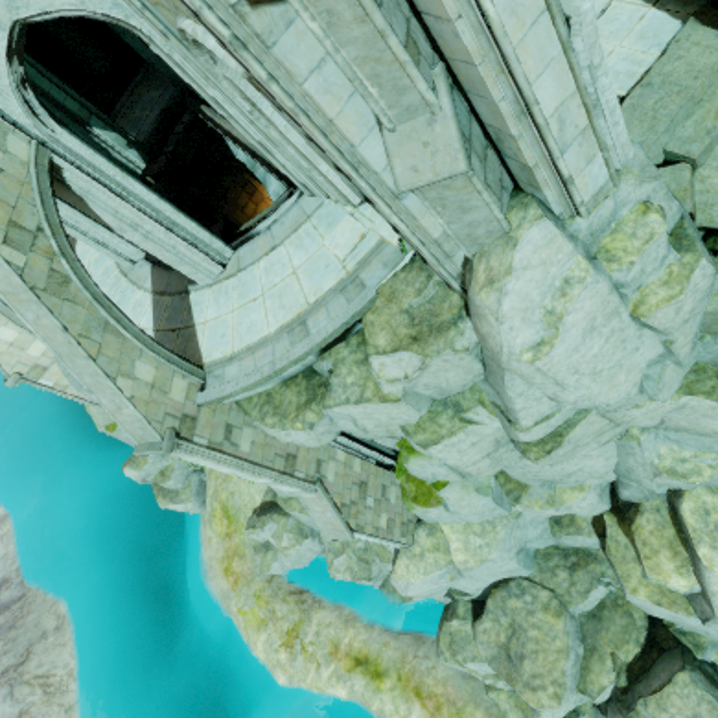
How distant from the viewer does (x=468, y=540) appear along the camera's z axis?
1681 cm

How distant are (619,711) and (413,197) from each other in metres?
15.1

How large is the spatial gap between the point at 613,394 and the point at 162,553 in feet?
117

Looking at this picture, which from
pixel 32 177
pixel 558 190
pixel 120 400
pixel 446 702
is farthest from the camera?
pixel 446 702

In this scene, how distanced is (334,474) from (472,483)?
3.63m

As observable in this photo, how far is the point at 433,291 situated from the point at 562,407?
298 centimetres

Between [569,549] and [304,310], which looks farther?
[569,549]

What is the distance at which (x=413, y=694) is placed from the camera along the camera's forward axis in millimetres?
22109

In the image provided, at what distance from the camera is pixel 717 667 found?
1531 cm

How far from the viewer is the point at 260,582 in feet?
91.1

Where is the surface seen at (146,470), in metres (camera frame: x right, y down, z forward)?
(-10.89, 5.67, 30.21)

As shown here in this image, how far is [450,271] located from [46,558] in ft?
132

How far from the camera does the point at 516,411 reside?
394 inches

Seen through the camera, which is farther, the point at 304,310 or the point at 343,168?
the point at 304,310

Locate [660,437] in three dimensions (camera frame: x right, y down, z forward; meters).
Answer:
(6.07, 1.56, 11.97)

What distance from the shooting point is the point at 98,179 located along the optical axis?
10.8 m

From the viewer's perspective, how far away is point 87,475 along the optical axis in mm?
40959

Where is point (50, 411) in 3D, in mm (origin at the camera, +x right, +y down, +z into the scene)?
(-25256, 4241, 48126)

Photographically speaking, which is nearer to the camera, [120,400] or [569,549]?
[120,400]

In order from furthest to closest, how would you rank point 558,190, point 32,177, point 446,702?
point 446,702
point 32,177
point 558,190

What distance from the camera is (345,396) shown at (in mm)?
11087

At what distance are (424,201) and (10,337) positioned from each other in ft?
42.8

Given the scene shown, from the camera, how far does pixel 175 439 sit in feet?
37.4
